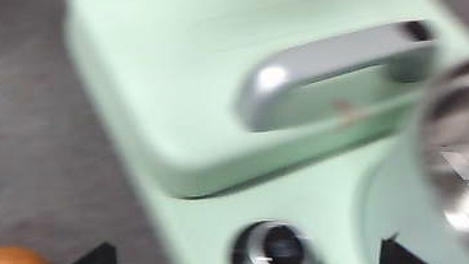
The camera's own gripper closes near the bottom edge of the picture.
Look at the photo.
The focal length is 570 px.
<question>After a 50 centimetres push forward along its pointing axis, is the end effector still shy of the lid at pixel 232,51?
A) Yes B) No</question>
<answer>B)</answer>
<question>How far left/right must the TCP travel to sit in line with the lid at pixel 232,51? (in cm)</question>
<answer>0.9 centimetres left.</answer>
